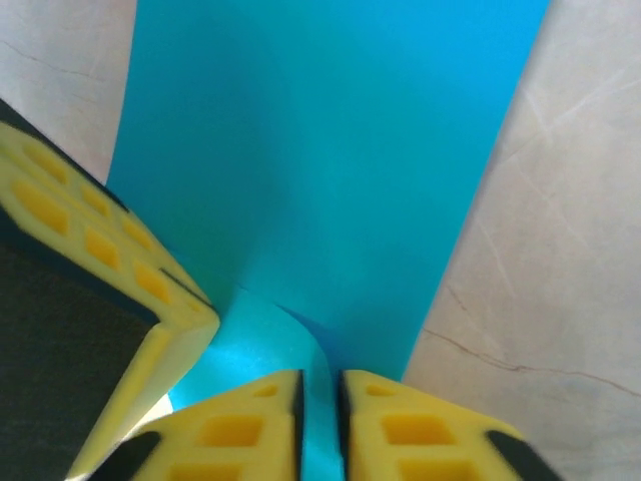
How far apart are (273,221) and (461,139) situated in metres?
0.046

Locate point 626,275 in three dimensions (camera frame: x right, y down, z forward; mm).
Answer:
(58, 6, 72)

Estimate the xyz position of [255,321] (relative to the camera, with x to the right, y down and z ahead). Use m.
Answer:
(-0.015, 0.020, 0.100)

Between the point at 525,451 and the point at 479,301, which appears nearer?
the point at 525,451

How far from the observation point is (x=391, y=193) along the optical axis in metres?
0.085

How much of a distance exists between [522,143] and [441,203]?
19 mm

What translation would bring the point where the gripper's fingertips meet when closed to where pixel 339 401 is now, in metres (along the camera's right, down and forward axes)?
(0.004, 0.003, 0.000)

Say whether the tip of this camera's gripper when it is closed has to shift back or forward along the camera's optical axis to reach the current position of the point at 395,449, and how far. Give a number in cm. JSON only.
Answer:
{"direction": "back", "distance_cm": 3.4}

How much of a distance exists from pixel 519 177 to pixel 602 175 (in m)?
0.014

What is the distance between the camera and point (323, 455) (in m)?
0.096

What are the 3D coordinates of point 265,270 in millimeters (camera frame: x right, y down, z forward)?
(-12, 7, 98)

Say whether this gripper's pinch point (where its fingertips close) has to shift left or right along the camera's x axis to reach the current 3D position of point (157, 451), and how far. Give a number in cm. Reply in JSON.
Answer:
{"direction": "left", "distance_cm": 2.5}

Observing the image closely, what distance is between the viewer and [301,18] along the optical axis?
0.288ft

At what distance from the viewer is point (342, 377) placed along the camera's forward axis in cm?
8.8

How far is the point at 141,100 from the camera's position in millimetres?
105

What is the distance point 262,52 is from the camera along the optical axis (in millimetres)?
92

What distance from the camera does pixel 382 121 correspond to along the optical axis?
8.4 cm

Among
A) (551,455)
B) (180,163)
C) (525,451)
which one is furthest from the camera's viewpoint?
(180,163)

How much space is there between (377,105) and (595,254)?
0.052 m

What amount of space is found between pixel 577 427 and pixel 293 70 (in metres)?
0.096

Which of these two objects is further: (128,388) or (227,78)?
(227,78)

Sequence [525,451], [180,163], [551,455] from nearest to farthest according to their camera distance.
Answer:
[525,451] → [551,455] → [180,163]

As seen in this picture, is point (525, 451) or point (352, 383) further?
point (352, 383)

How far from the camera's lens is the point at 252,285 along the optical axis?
100 millimetres

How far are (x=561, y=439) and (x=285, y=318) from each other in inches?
2.51

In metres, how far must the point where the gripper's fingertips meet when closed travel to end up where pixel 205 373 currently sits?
0.035

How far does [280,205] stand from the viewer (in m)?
0.095
